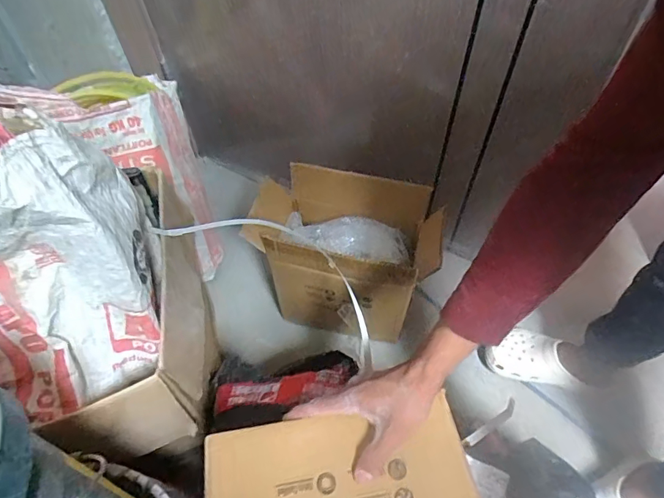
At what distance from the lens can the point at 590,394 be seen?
0.919 metres

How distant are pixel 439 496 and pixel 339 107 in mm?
1121

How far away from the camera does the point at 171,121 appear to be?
0.947 metres

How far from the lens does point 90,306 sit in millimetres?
508

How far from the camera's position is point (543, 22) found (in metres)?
0.619

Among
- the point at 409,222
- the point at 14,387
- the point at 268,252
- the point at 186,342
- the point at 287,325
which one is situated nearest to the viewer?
the point at 14,387

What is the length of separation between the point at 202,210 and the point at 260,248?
33.5cm

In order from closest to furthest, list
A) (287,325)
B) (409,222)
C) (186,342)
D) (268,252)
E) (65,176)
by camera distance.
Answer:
1. (65,176)
2. (186,342)
3. (268,252)
4. (409,222)
5. (287,325)

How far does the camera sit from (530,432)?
0.890 m

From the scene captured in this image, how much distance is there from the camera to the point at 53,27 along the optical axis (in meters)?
0.877

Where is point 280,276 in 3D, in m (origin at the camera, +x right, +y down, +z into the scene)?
(-0.097, 0.051, 0.851)

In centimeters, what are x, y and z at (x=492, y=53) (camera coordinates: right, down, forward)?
(24.6, -30.0, 68.7)

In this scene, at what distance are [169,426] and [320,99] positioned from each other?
3.394ft

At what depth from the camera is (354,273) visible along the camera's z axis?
731 mm

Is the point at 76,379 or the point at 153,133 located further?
the point at 153,133

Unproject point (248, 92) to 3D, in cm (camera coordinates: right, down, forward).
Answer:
(-22.8, -42.7, 123.4)

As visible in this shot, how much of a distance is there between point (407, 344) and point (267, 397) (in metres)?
0.486

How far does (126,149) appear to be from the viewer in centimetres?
87.1

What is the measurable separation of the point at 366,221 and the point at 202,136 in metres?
0.613

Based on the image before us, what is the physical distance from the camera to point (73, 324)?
1.697 feet

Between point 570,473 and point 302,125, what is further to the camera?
point 302,125

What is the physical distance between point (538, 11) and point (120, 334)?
695 millimetres

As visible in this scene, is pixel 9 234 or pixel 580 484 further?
pixel 580 484
